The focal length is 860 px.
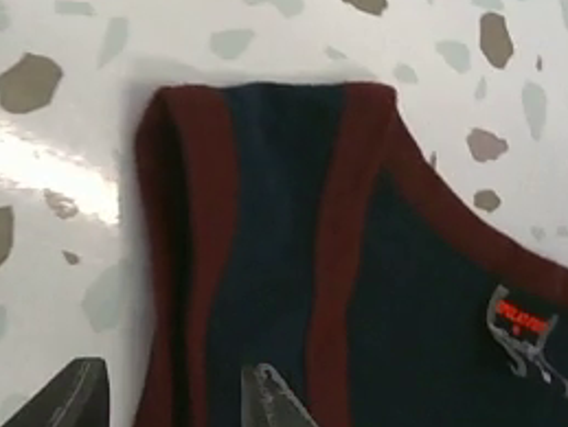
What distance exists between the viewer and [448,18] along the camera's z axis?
302 millimetres

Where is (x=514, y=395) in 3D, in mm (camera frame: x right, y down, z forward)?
(90, 72, 341)

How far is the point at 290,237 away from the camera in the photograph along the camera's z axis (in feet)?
0.88

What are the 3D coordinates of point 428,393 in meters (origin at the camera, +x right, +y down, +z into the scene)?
(0.052, 0.066, 0.314)

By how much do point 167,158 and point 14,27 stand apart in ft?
0.18

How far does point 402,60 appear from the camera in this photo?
0.962 feet

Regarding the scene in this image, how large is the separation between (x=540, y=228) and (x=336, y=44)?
0.12 metres

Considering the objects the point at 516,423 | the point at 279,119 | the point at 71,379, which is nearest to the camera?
the point at 71,379

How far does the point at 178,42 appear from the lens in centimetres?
24.6

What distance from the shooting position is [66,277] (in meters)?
0.23

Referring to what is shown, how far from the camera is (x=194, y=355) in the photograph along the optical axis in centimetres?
24.8

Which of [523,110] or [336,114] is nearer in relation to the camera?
[336,114]

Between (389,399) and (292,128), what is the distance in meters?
0.11

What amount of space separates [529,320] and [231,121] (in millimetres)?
163

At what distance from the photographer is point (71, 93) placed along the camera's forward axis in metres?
0.23

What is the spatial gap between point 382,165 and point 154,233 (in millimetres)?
85

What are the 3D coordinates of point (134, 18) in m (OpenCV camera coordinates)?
(-0.042, -0.054, 0.237)

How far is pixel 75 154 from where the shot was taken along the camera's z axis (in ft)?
0.76

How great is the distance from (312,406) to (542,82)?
153 mm

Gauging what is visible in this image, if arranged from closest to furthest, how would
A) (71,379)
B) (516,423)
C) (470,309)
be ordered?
(71,379) → (470,309) → (516,423)

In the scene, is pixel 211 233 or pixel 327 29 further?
pixel 327 29

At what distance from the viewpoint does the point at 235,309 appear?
25.9 cm
